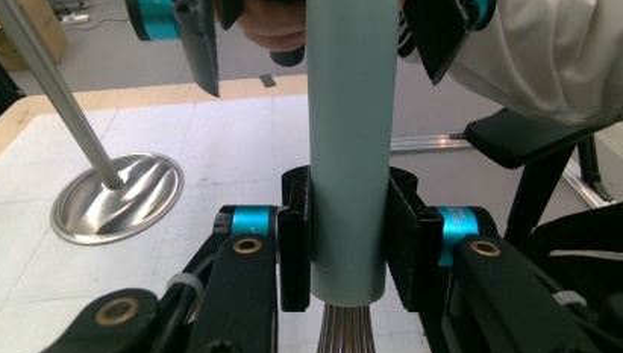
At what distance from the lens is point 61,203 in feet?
1.258

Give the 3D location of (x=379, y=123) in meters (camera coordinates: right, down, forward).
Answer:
(0.018, -0.014, 0.086)

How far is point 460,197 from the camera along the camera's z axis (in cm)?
119.2

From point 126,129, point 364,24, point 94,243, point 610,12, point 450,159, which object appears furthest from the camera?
point 450,159

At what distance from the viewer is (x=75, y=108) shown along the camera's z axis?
1.032ft

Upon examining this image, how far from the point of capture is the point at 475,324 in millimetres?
68

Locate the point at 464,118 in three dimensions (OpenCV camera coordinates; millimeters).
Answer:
(713, -268, 1524)

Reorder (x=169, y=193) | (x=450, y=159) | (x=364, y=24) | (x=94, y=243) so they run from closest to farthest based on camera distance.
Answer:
(x=364, y=24)
(x=94, y=243)
(x=169, y=193)
(x=450, y=159)

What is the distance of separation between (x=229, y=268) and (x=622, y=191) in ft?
5.368

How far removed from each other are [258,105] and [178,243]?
0.880 ft

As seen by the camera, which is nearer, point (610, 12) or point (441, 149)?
point (610, 12)

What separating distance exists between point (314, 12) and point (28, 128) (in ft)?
2.000

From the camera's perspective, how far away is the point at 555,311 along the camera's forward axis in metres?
0.052

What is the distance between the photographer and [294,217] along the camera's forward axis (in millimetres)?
77

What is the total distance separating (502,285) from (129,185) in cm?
42.2

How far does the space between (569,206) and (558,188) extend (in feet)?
0.298

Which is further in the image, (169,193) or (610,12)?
(169,193)

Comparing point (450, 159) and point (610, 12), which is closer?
point (610, 12)

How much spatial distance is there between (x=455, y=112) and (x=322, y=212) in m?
1.650

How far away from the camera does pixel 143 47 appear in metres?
2.180

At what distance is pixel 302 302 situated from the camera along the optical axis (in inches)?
3.25

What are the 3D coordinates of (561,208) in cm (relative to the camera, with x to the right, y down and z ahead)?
(91.1, 11.6, 118.0)

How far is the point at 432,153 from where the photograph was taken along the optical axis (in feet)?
4.463
